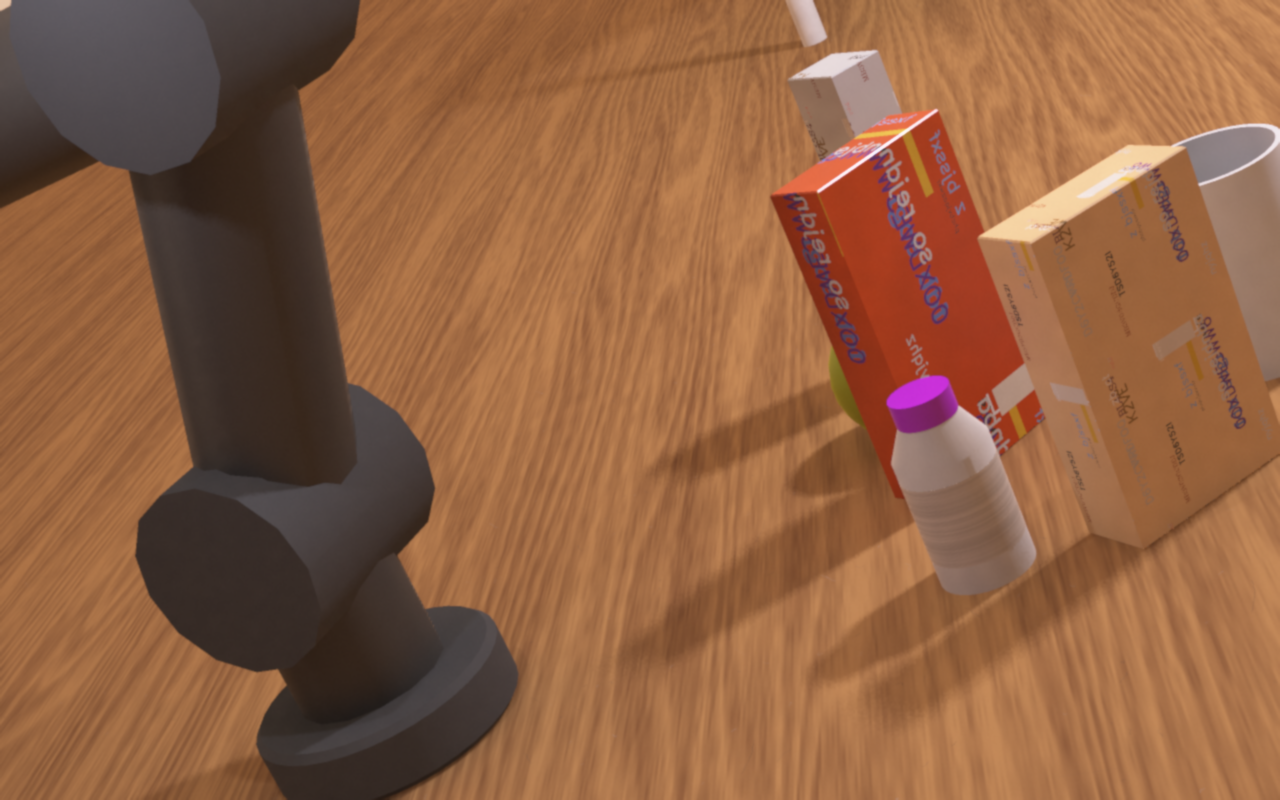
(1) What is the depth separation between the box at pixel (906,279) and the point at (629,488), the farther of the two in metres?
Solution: 0.220 m more distance.
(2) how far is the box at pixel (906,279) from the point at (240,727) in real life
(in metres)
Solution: ~0.461 m
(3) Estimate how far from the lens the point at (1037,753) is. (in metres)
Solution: Close to 0.768 m.
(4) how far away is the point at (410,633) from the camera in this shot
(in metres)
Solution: Around 0.981 m.
